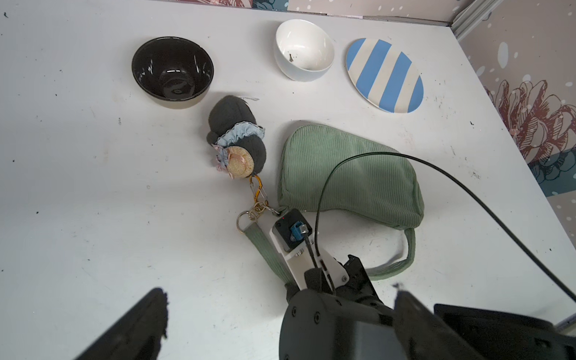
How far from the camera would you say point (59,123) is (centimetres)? 34.1
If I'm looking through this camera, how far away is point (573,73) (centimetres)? 56.5
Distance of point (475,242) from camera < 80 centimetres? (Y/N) Y
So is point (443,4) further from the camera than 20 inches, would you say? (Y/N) Y
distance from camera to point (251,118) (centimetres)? 36.6
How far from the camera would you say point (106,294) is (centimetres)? 30.3
